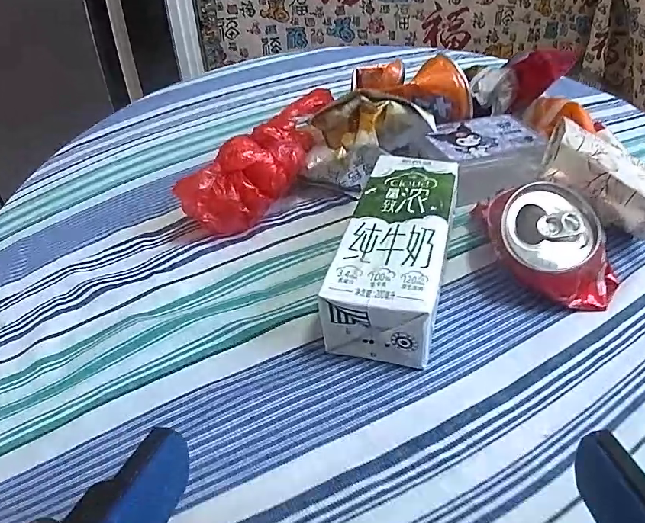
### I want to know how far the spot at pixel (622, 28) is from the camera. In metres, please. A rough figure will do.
0.87

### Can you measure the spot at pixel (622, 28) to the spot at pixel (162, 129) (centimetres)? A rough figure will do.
107

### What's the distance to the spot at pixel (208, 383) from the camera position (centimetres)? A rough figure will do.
22

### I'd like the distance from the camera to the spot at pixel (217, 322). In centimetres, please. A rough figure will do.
24

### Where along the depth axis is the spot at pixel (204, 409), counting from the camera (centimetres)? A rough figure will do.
21

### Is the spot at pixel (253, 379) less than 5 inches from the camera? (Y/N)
N.

